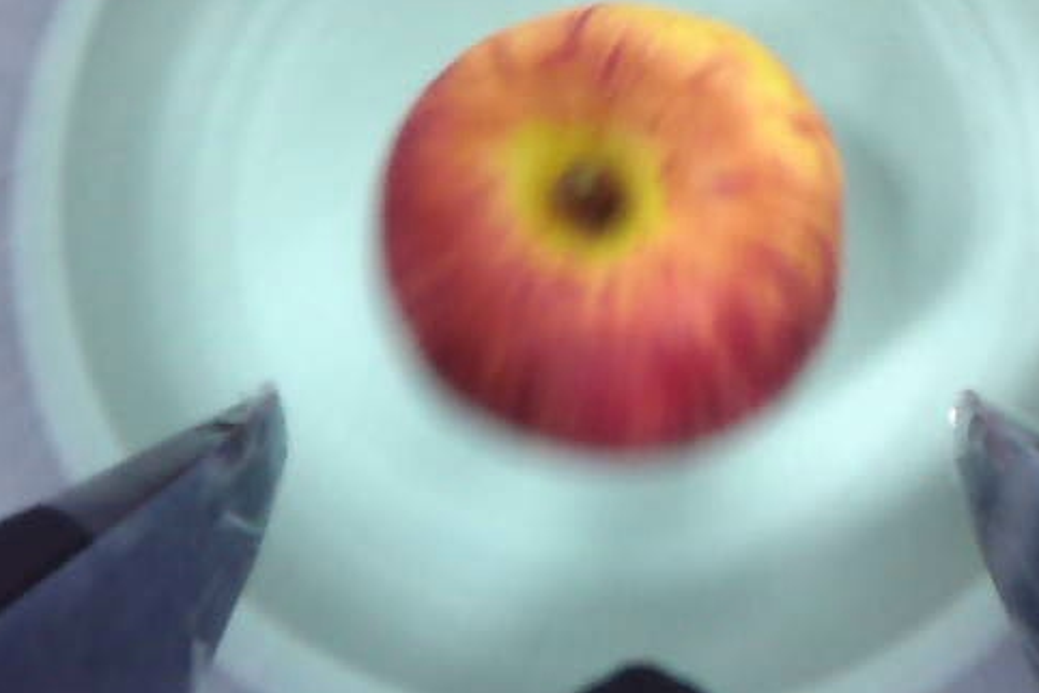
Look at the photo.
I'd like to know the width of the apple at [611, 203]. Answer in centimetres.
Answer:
6.1
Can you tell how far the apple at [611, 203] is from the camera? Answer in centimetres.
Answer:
12.2
